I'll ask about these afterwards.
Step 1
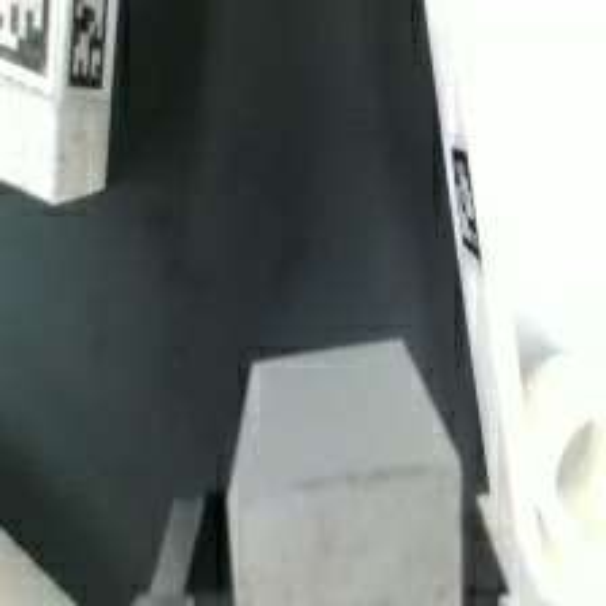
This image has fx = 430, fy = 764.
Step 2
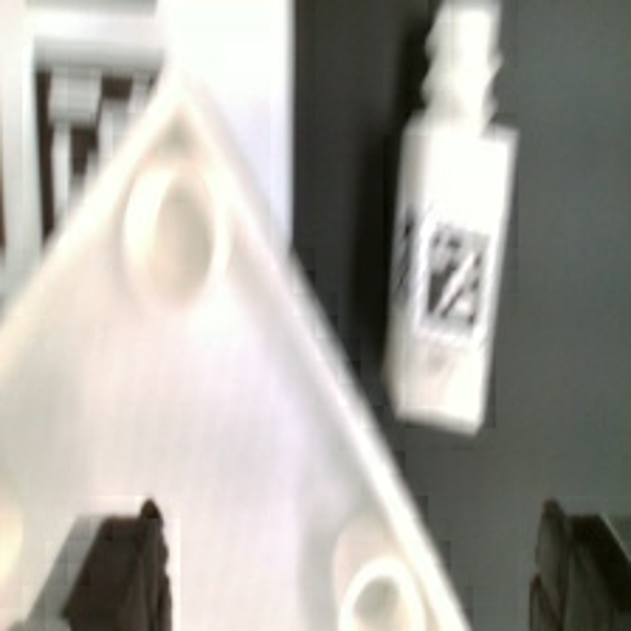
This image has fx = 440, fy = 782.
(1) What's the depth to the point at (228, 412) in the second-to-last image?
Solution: ~17.3 centimetres
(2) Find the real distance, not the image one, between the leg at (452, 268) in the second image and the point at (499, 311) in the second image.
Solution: ~4.7 centimetres
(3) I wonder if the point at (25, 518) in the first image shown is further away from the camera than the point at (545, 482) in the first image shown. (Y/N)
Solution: Y
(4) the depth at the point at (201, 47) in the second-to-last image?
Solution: ~15.6 centimetres
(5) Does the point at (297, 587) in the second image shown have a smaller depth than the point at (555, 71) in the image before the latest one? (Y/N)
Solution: N
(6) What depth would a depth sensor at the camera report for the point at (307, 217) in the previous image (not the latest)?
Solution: ~16.1 centimetres
